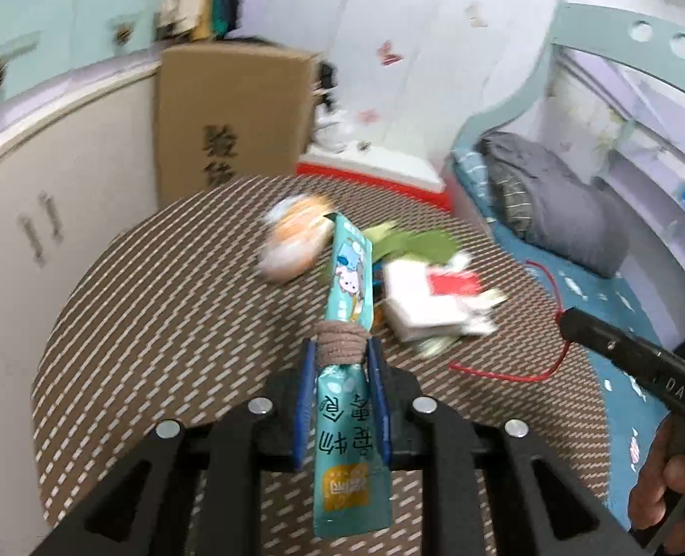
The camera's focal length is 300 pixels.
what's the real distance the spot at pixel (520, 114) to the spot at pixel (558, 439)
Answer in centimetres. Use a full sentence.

Measured in 3D, the distance from the spot at pixel (520, 114) to the spot at pixel (558, 439) is 166.8 centimetres.

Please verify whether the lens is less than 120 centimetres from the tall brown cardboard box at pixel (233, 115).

Yes.

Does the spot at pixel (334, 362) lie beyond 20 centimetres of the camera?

No.

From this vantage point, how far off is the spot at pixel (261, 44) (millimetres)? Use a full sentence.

Along the camera's viewing axis, the spot at pixel (261, 44) is 942 millimetres out.

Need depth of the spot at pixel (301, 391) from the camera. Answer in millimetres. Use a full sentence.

The z-distance from the camera to the spot at pixel (301, 391) is 87 millimetres.

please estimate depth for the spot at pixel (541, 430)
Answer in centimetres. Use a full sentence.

From the lens, the spot at pixel (541, 430) is about 20.6 centimetres away.

